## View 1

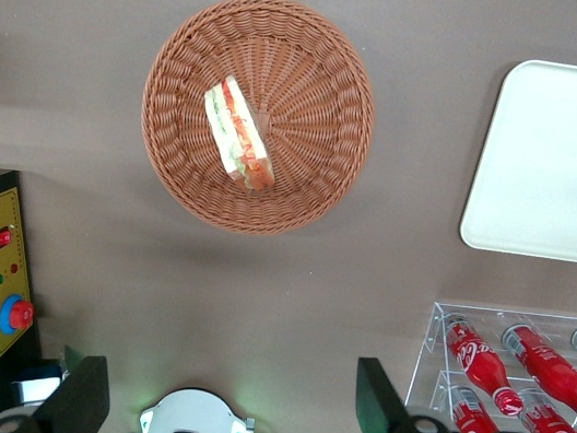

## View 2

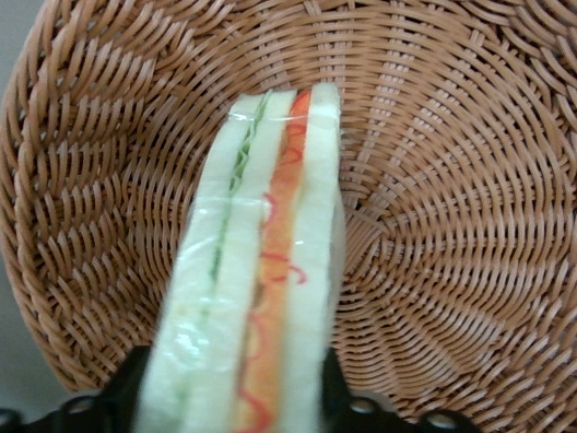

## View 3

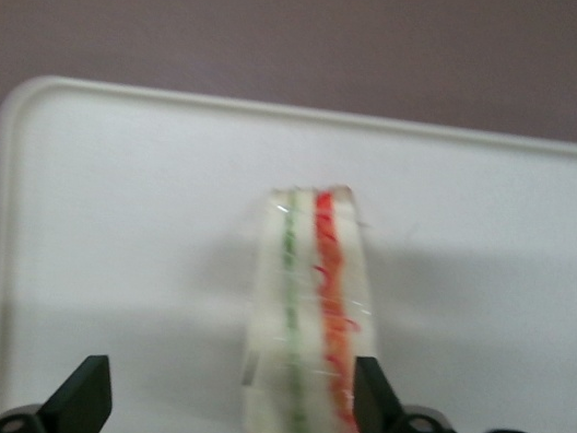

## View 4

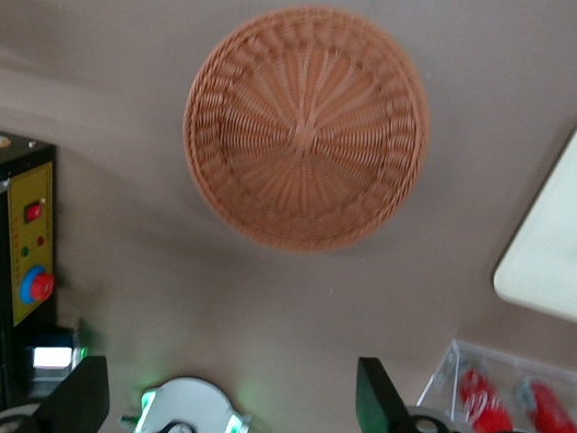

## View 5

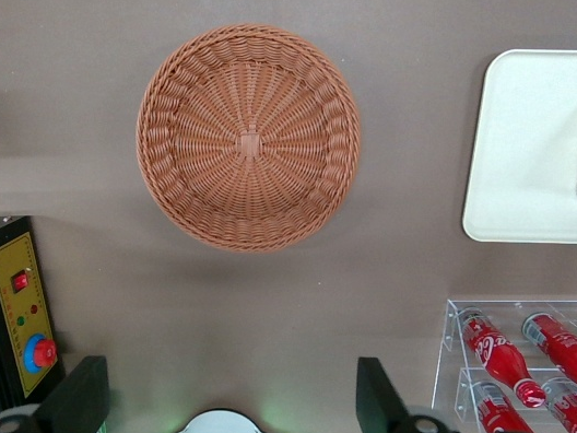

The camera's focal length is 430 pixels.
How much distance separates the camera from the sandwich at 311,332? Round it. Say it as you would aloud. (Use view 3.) twenty-two centimetres
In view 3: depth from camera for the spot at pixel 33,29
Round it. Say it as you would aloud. twenty-four centimetres
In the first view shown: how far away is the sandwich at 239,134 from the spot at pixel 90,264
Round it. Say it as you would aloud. thirty-four centimetres
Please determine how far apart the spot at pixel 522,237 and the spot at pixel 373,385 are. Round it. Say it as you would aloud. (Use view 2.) eleven centimetres
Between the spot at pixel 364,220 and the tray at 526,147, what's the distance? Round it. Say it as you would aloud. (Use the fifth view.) twenty-four centimetres
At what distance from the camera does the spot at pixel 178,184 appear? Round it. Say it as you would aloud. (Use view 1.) fifty-six centimetres
